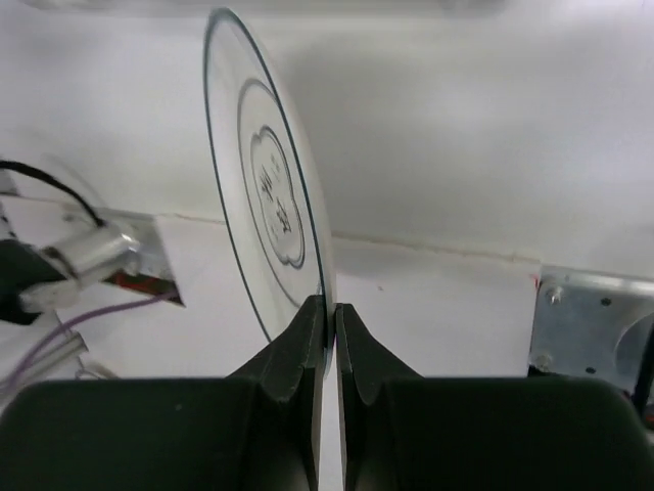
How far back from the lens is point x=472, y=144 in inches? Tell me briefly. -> Approximately 10.0 inches.
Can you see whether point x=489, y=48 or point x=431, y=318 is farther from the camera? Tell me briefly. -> Point x=431, y=318, it's more distant.
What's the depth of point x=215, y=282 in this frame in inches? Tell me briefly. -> It's 18.2 inches away.
